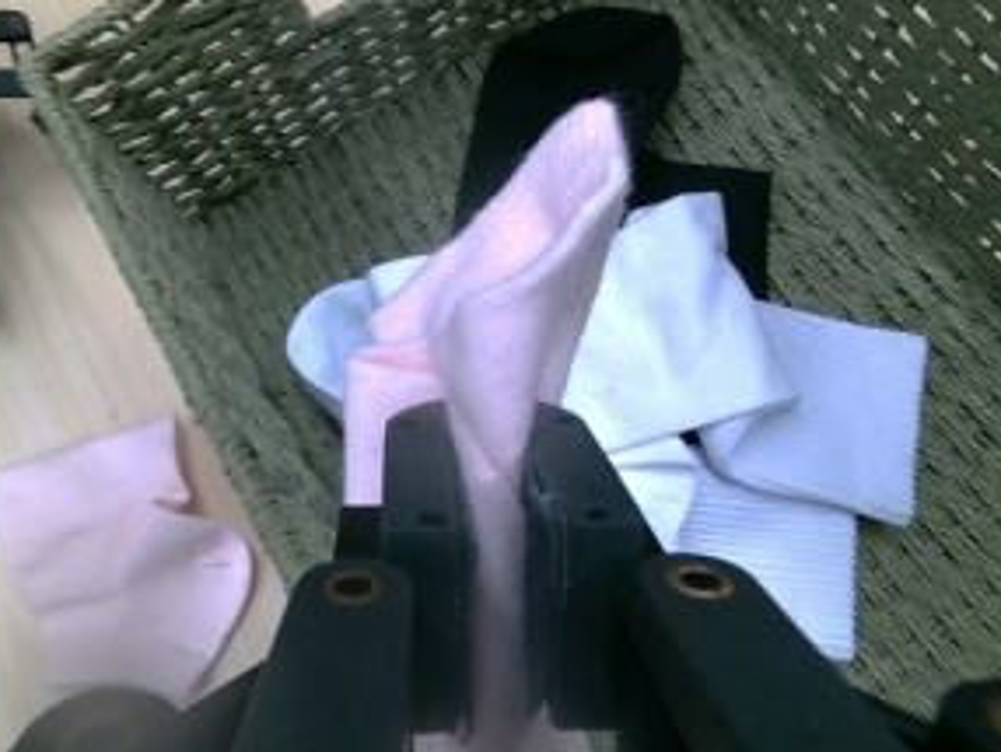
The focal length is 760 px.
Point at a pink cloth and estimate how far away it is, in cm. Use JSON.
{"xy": [131, 568], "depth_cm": 30.0}
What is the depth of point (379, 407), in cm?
12.3
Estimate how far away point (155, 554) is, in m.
0.297
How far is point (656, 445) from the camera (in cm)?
25.2
